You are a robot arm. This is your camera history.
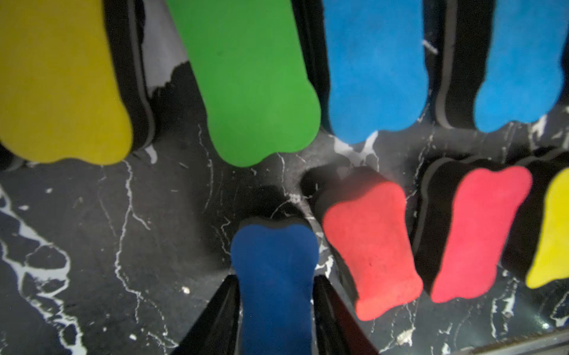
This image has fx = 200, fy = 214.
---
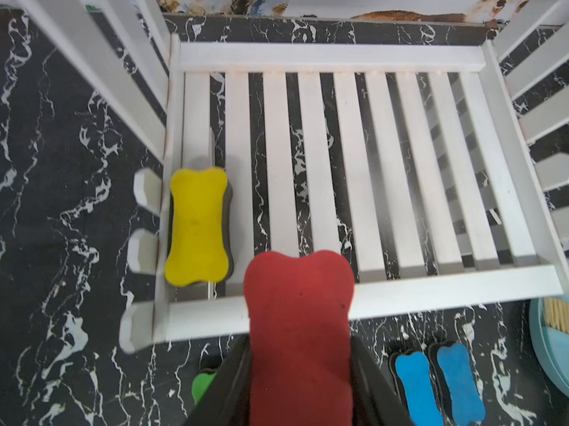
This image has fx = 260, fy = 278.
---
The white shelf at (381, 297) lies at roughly 169 mm from the camera.
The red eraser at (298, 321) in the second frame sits 93 mm from the camera.
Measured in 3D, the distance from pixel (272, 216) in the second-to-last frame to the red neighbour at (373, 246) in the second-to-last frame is 49 mm.
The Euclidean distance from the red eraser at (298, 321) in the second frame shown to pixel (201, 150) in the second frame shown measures 151 mm.
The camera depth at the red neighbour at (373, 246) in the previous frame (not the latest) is 91 mm.
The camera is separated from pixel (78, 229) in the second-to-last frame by 92 mm.
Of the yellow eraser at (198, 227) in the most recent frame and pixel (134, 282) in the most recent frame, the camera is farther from pixel (134, 282) in the most recent frame.
